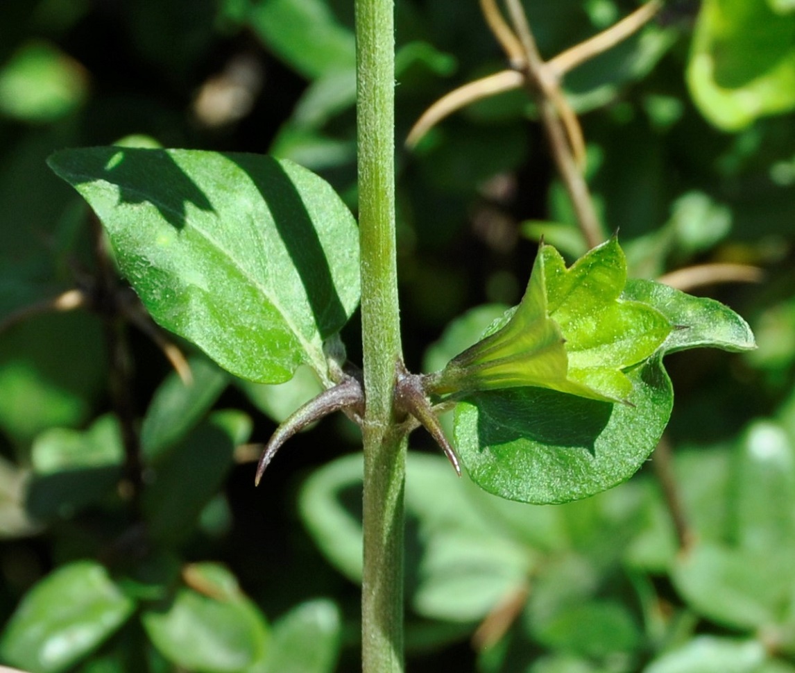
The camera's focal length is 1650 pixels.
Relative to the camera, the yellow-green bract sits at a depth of 13.3cm.
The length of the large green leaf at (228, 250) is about 2.8cm.
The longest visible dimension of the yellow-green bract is 1.8cm.
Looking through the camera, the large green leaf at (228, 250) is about 13.7cm away.
